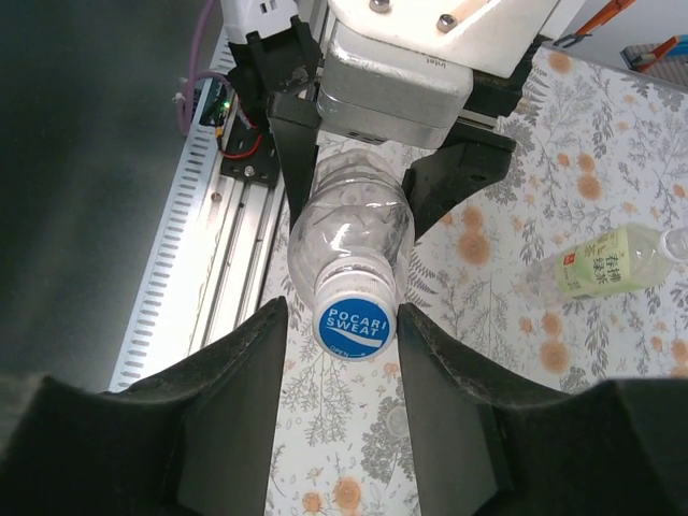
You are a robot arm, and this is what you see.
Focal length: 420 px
Depth-wise, the cap at (355, 323) or point (81, 155): which comes first? -> The cap at (355, 323)
45 centimetres: is point (599, 47) farther than that from the camera? -> Yes
From this vantage point, how far off is the pale yellow-green bottle at (602, 263)? -> 42.4 centimetres
